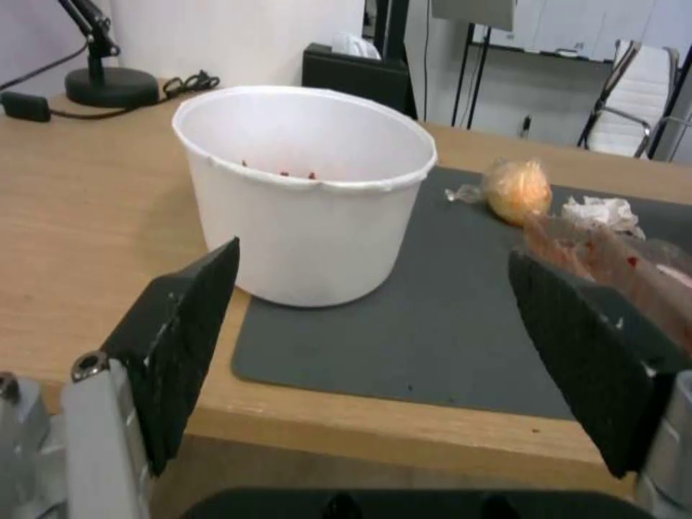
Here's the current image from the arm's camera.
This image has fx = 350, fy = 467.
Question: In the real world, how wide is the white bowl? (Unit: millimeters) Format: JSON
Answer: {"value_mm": 175}

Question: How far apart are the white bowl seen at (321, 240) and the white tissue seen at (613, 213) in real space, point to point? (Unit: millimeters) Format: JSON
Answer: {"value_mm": 423}

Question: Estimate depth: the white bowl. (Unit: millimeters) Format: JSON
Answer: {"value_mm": 258}

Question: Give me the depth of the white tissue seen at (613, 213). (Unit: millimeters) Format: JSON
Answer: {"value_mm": 459}

